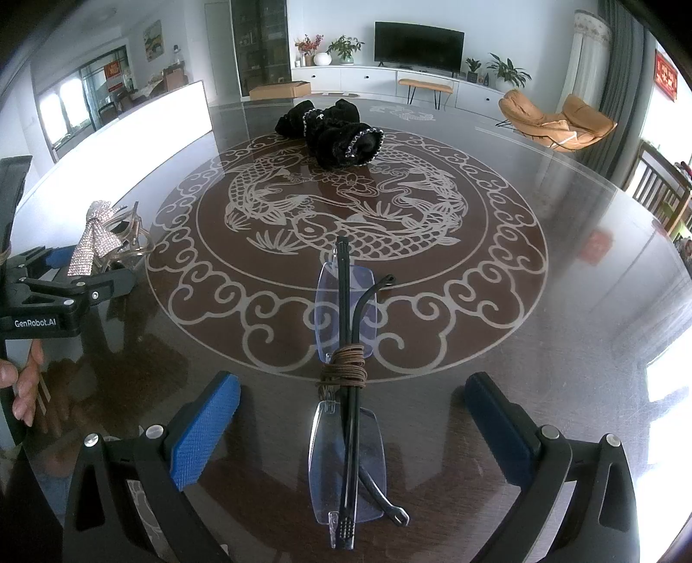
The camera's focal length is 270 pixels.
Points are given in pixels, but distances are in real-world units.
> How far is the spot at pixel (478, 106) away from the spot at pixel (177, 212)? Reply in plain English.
274.6 cm or so.
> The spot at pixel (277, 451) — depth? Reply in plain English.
It's about 7.6 cm away.
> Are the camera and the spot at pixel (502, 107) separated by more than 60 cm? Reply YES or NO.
YES
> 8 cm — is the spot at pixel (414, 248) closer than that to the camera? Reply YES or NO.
NO
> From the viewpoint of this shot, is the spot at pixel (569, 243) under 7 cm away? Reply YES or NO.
NO
